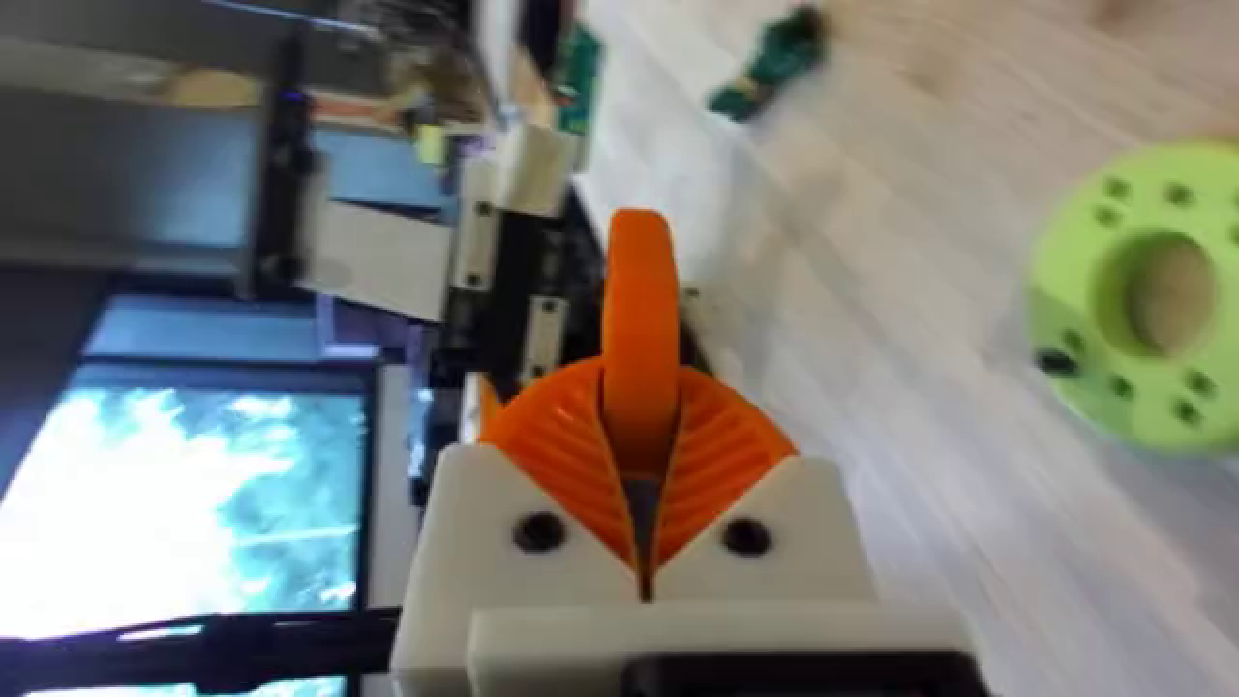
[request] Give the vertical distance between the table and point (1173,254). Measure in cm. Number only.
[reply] 0
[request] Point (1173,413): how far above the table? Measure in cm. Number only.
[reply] 2
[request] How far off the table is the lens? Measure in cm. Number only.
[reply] 23
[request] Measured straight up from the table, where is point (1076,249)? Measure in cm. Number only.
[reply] 2
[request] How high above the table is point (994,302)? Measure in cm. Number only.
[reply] 0
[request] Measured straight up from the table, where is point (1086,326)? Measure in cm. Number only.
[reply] 2
